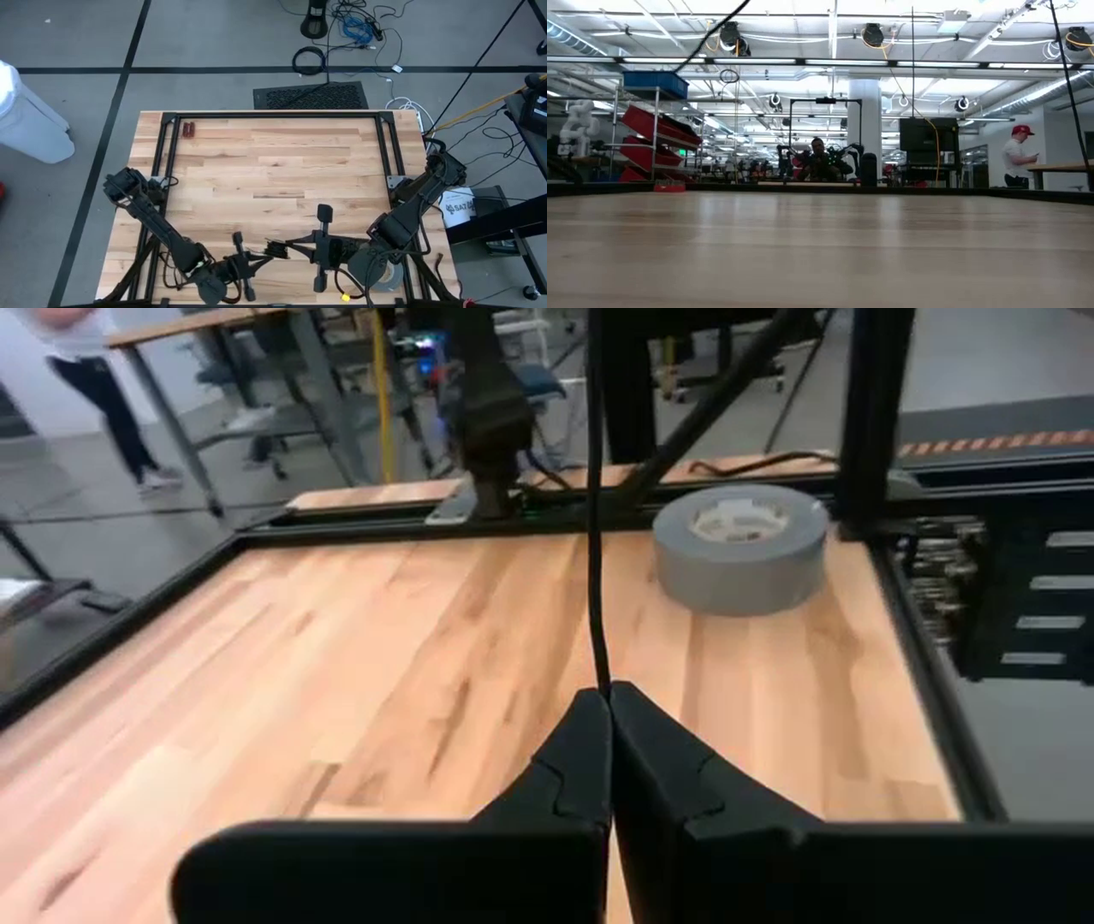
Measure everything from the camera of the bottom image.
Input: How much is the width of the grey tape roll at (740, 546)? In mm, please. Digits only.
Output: 129
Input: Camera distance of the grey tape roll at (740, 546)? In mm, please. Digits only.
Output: 432
